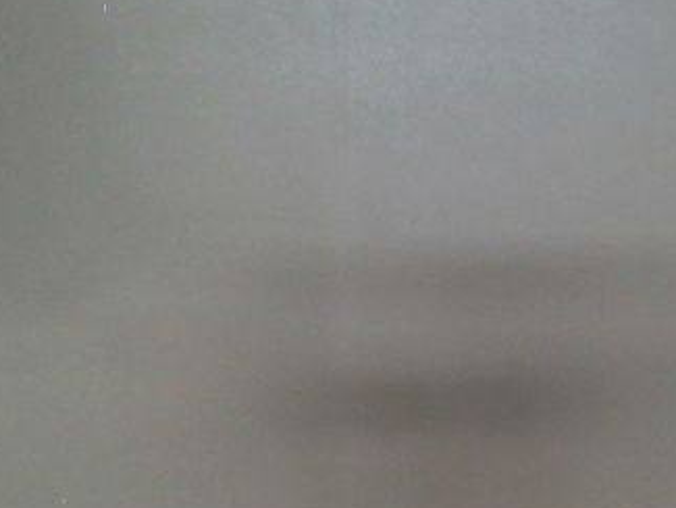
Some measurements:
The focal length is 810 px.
How far back from the lens is the point at [279, 180]?
~55.3 cm
How far back from the lens is the point at [196, 354]?
~58.3 cm
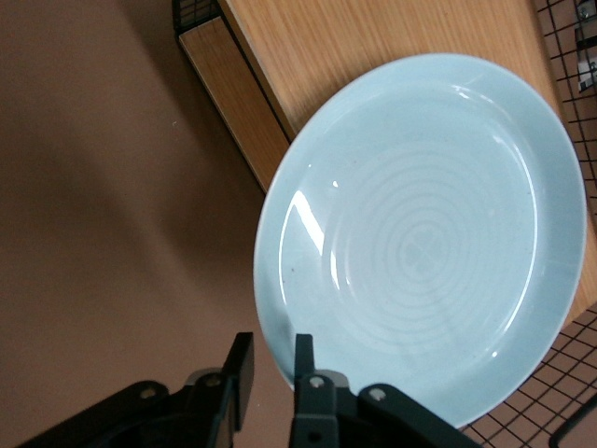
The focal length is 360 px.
How far back from the lens is the point at [156, 54]?
~28.0 cm
How far back from the lens is the point at [400, 231]?
~17.7 cm
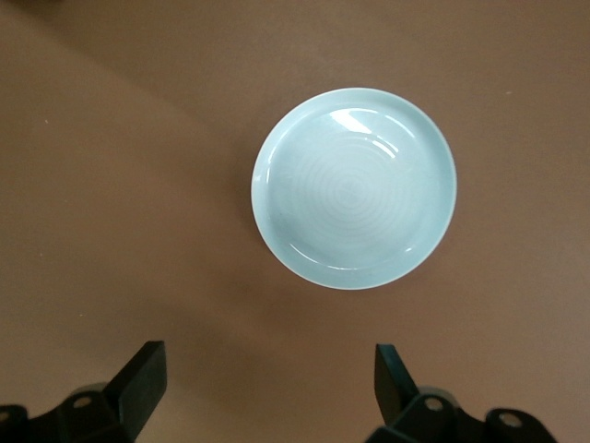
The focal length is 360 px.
How far back from the lens is the point at [430, 91]?
~31.3 cm
How far back from the lens is the point at [277, 290]?
~36.8 cm
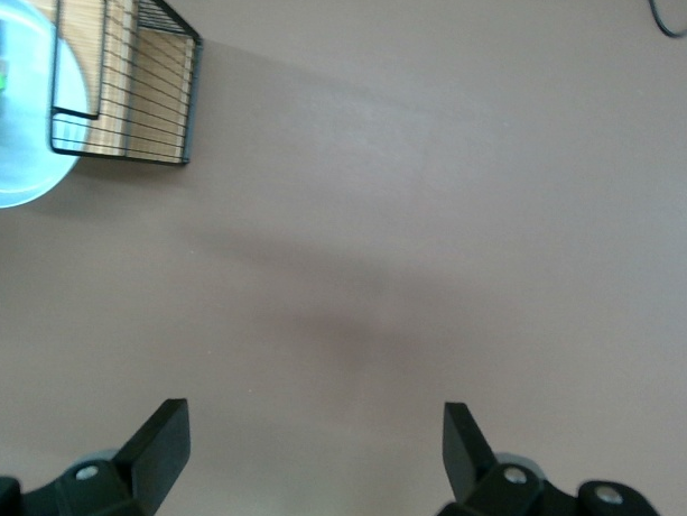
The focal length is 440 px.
How far back from the lens is the point at [435, 196]?
~54.3 cm
How far back from the lens is the point at [587, 242]?
~54.7 cm
